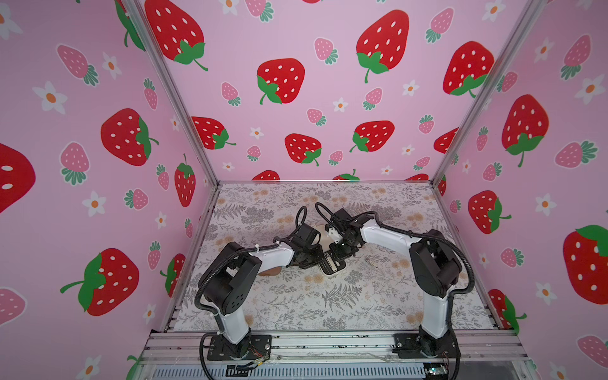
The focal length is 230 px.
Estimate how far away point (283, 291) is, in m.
0.870
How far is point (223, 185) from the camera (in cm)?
122.0
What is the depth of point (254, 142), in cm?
107.7
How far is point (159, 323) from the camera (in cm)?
83.7
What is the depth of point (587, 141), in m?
0.565
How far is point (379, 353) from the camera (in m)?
0.741
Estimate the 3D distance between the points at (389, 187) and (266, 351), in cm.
91.5
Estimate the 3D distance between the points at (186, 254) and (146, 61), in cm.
73.6
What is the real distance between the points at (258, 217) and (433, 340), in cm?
80.8
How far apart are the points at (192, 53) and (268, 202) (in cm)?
65.0
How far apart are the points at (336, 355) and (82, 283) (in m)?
0.716
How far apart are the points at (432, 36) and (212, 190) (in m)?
1.171
